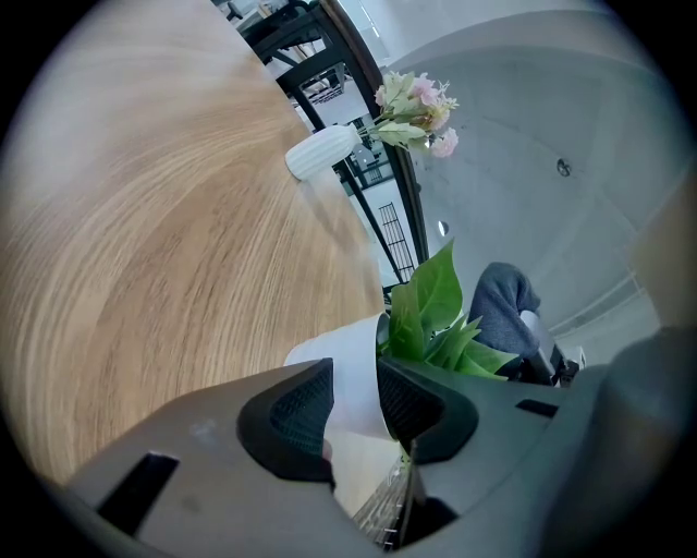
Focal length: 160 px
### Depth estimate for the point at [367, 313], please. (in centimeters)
40.7 cm or so.

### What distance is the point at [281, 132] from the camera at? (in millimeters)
It's roughly 240 mm from the lens.

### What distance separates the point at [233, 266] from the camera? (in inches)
Depth: 4.9 in.

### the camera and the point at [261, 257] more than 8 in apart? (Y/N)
N.

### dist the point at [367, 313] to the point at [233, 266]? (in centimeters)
About 33.2 cm apart.

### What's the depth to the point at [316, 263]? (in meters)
Roughly 0.252 m.

